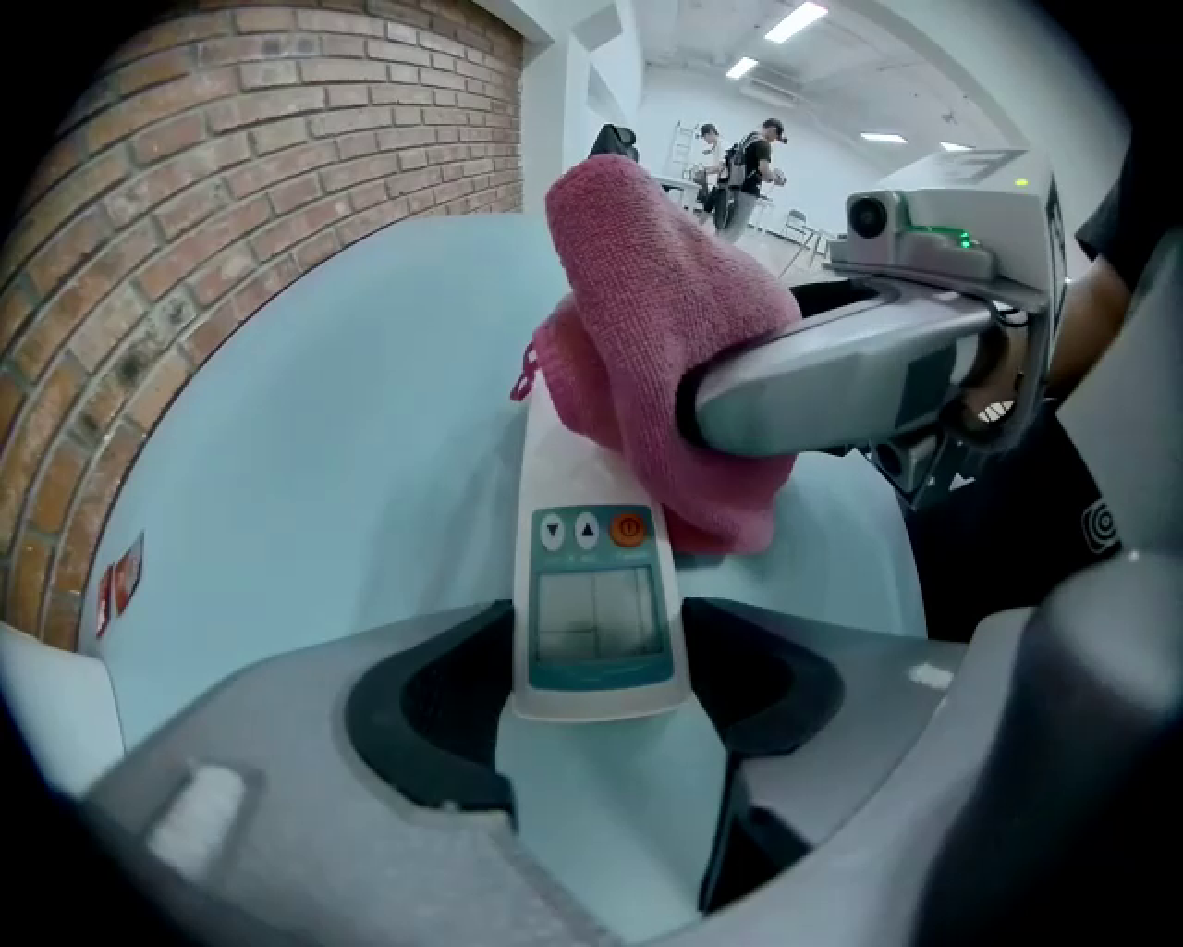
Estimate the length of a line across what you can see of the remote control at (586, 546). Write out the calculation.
Physical size ≈ 5.2 cm
Opposite edges: (516, 546), (670, 546)
Apparent size = 670 - 516 = 154 px
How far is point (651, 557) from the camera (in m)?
0.089
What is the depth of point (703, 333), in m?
0.062
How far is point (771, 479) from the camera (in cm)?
8.2
